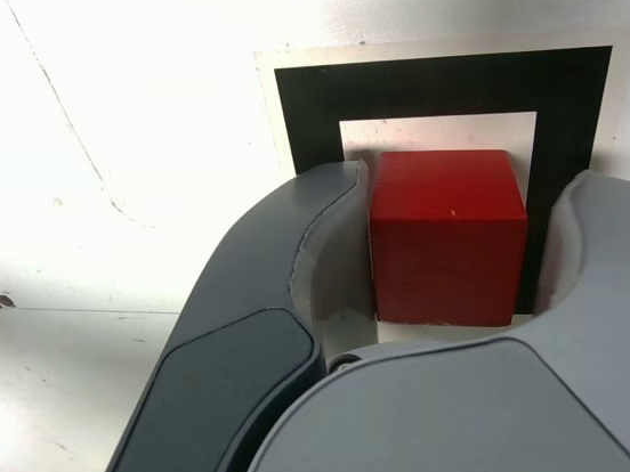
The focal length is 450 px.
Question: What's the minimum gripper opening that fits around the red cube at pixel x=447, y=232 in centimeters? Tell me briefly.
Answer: The real width of the red cube at pixel x=447, y=232 is roughly 4.0 cm.

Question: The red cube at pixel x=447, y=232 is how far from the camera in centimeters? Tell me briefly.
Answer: The red cube at pixel x=447, y=232 is at a depth of 11.5 cm.

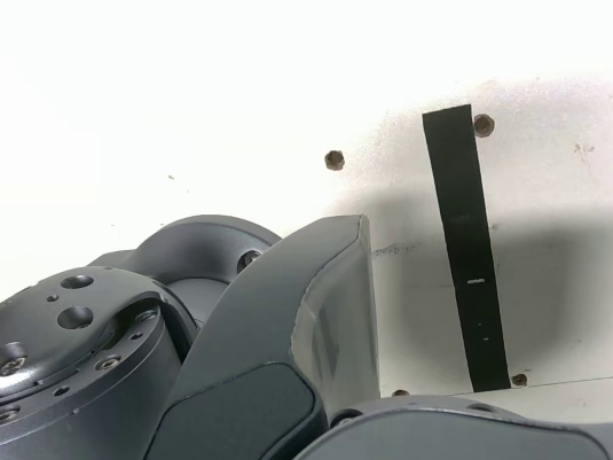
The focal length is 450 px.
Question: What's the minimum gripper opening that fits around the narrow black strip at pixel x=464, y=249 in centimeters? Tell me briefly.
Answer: The real width of the narrow black strip at pixel x=464, y=249 is roughly 2.0 cm.

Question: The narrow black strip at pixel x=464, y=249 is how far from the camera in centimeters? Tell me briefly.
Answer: The narrow black strip at pixel x=464, y=249 is at a depth of 20.9 cm.

